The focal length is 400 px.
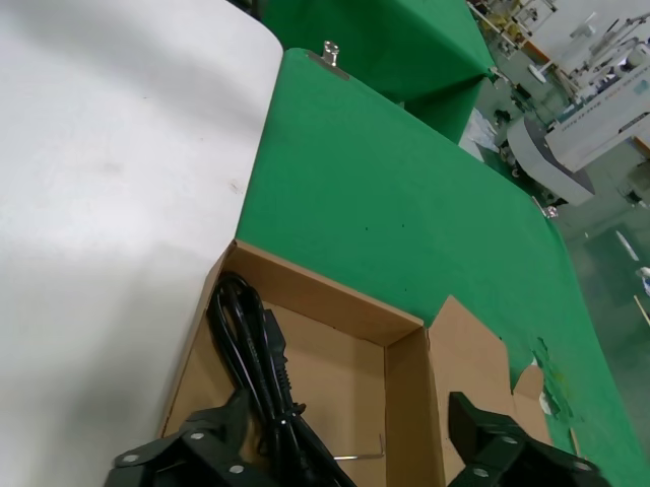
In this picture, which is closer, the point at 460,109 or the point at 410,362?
the point at 410,362

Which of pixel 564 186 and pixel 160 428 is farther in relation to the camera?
pixel 564 186

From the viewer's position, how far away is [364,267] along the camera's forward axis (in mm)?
413

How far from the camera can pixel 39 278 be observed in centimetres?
24.2

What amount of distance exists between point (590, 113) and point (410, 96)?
2.178 m

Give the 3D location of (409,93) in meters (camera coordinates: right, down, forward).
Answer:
(0.243, -0.449, 1.166)

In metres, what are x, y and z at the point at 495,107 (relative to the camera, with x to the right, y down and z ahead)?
(1.503, -1.248, 3.540)

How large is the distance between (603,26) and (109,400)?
21.286 ft

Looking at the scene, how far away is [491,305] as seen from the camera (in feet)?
1.665

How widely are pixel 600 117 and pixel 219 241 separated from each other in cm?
305.1

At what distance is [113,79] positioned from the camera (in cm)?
36.0

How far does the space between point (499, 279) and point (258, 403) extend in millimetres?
411

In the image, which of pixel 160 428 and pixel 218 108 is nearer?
pixel 160 428

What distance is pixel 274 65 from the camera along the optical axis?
1.717 ft

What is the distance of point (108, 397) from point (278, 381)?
0.333ft

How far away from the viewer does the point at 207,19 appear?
0.496 meters

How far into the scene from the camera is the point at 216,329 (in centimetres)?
27.9

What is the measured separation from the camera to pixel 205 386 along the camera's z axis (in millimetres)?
264

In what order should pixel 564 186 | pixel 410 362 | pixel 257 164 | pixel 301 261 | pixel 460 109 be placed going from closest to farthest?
pixel 410 362 < pixel 301 261 < pixel 257 164 < pixel 460 109 < pixel 564 186

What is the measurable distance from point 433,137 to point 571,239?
2.839 meters

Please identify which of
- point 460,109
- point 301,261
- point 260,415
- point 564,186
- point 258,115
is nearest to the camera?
point 260,415

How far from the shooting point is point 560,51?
5.189m

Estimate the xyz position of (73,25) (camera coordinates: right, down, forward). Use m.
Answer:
(-0.239, -0.208, 0.371)
